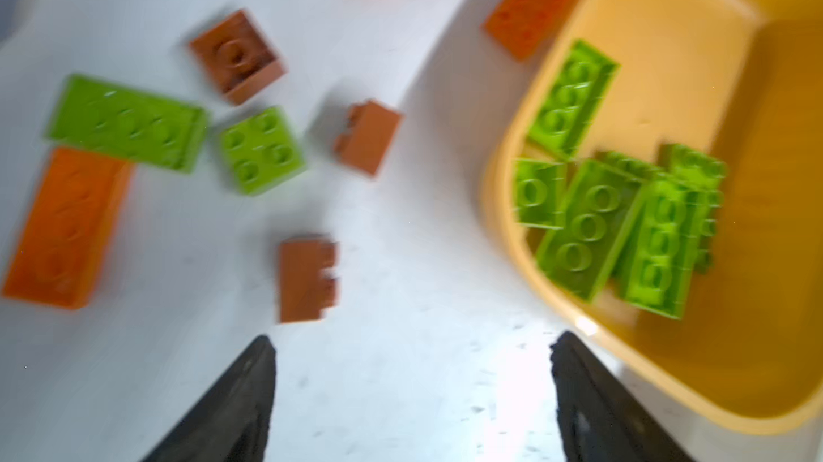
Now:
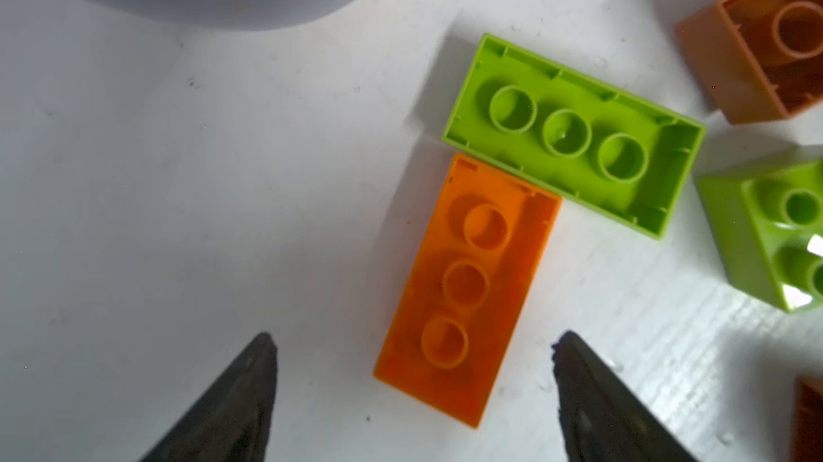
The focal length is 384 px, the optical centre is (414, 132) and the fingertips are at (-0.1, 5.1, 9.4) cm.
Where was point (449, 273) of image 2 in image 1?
[57, 221]
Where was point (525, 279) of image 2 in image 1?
[109, 212]
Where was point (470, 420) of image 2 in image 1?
[71, 306]
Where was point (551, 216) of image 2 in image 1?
[127, 173]
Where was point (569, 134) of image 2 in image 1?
[134, 124]
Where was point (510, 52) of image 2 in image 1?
[90, 81]
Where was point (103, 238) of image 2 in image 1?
out of view
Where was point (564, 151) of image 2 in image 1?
[131, 134]
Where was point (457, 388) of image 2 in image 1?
[63, 290]
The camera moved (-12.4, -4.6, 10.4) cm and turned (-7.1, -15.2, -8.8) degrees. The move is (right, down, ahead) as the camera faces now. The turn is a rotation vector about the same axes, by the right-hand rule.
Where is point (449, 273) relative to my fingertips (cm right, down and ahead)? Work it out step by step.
Match in image 1: (57, 221)
Lens distortion: small
Without the rotation = (57, 221) rotated by (7.1, 15.2, 8.8) degrees = (211, 123)
Disparity in x = 211 - 449 = -238 px
Pixels from centre = 211 - 414 = -203 px
Depth = (focal length * move right - pixels from centre * move ahead) / disparity = (384 * (-12.4) - (-203) * 10.4) / (-238) = (-4761.6 - (-2111.2)) / (-238) = -2650.4 / (-238) = 11.1 cm
Right of the camera: about 1.0 cm
Down from the camera: about 3.8 cm
Offset = (right, down, depth) - fingertips = (1.0, 3.8, 11.1) - (-0.1, 5.1, 9.4) = (1.1, -1.3, 1.7) cm
If I closed now, would that point be between the fingertips? no
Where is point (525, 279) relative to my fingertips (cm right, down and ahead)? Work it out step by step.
Match in image 1: (109, 212)
Lens distortion: small
Without the rotation = (109, 212) rotated by (7.1, 15.2, 8.8) degrees = (247, 122)
Disparity in x = 247 - 525 = -278 px
Pixels from centre = 247 - 414 = -167 px
Depth = (focal length * move right - pixels from centre * move ahead) / disparity = (384 * (-12.4) - (-167) * 10.4) / (-278) = (-4761.6 - (-1736.8)) / (-278) = -3024.8 / (-278) = 10.9 cm
Right of the camera: about 3.2 cm
Down from the camera: about 3.9 cm
Offset = (right, down, depth) - fingertips = (3.2, 3.9, 10.9) - (-0.1, 5.1, 9.4) = (3.3, -1.2, 1.5) cm
If I closed now, would that point be between the fingertips? no
